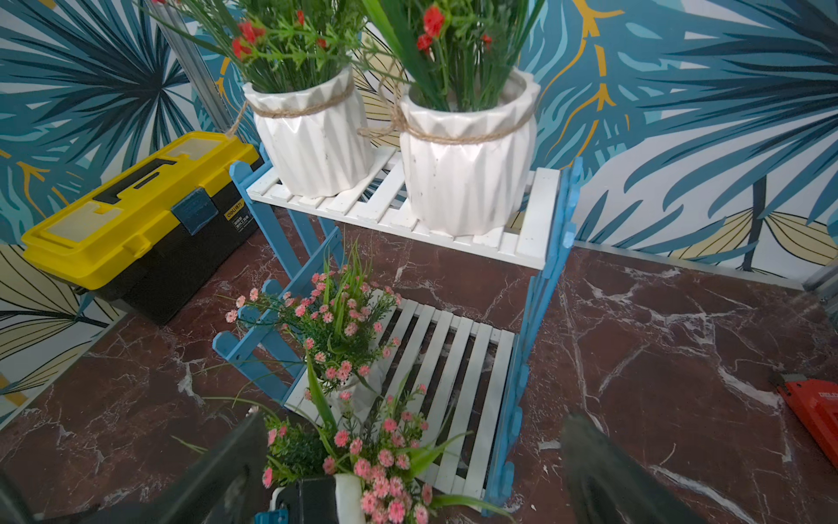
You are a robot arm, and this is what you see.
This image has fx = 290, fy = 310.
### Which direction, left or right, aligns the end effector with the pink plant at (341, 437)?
Left.

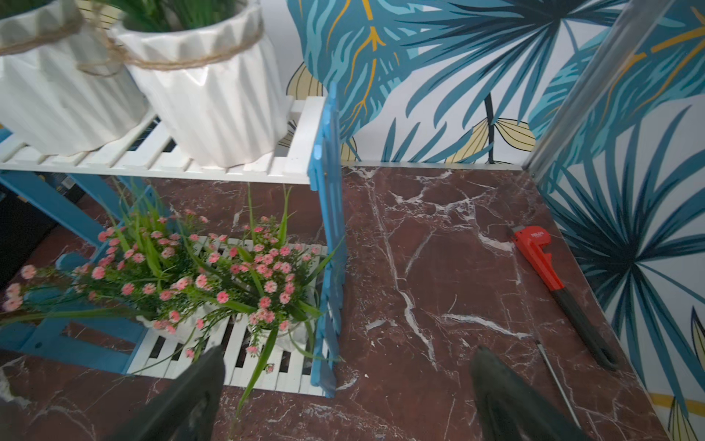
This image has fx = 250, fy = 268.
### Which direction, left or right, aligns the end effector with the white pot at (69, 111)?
Left.

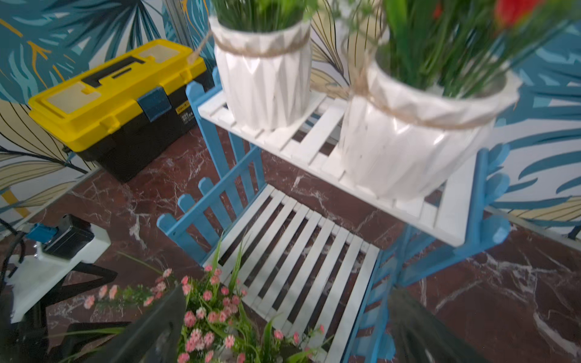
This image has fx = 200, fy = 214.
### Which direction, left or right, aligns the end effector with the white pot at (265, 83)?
Left.

